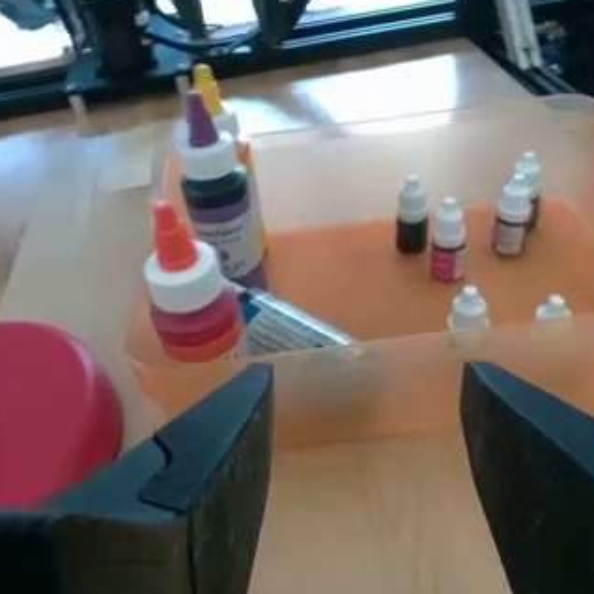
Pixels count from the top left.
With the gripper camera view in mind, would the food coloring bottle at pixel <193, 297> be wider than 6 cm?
no
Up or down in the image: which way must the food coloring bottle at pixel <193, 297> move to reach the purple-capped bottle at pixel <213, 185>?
up
